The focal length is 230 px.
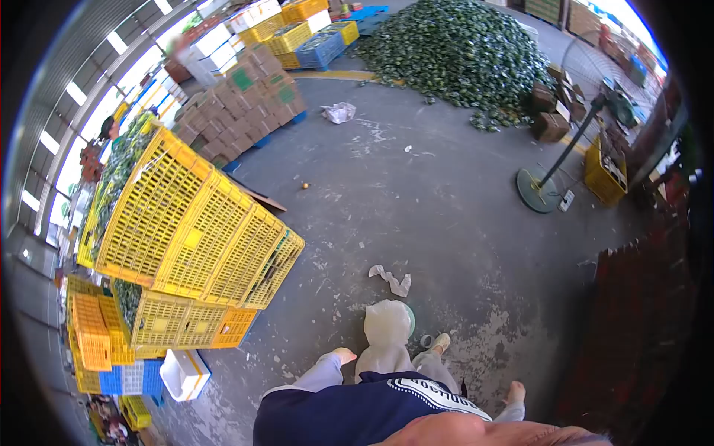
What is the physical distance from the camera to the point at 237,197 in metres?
0.912

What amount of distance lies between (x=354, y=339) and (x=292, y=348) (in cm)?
46.3

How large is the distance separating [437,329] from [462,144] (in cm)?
144.7

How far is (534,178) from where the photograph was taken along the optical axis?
1403 mm

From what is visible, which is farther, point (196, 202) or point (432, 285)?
point (432, 285)

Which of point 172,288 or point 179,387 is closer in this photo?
point 172,288

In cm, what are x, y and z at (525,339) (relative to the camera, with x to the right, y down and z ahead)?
(113.4, 75.4, 109.1)

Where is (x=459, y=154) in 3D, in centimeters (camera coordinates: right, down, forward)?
(82.9, -58.5, 164.9)

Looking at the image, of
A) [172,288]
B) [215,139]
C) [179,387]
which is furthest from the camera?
[215,139]

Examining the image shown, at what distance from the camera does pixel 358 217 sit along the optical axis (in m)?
1.660

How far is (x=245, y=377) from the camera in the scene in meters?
1.399

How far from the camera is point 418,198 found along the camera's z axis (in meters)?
1.603

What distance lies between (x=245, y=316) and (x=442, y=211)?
1.540 meters

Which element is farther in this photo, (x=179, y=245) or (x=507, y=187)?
(x=507, y=187)

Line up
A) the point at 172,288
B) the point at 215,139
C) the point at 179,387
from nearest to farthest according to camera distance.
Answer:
the point at 172,288 → the point at 179,387 → the point at 215,139

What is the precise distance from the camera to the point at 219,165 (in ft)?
6.803

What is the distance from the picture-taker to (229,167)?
7.144 ft

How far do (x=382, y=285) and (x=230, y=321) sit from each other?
3.400 feet

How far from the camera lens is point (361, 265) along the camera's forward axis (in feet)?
4.989

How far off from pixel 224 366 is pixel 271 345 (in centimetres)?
61.3

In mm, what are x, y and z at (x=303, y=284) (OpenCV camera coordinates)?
(-380, 406, 1558)

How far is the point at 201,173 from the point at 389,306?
3.525ft

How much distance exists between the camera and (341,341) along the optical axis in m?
1.377
